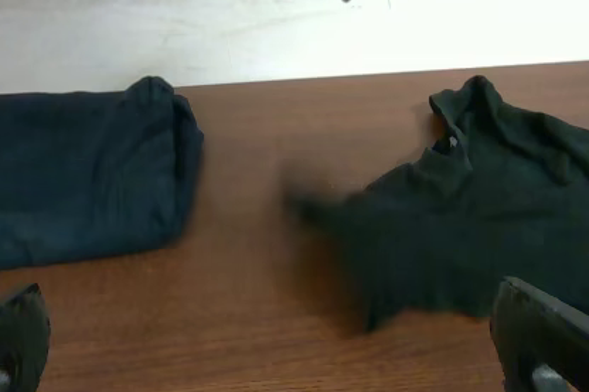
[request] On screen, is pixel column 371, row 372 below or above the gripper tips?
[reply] In the photo, pixel column 371, row 372 is below the gripper tips.
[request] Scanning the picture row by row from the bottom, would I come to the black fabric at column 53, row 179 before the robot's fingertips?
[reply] No.
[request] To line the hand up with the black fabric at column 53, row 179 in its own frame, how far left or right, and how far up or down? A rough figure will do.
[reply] It's 0.18 m left and 0.12 m down.
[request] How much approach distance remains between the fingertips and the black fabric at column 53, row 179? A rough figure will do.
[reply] Still 0.25 m.
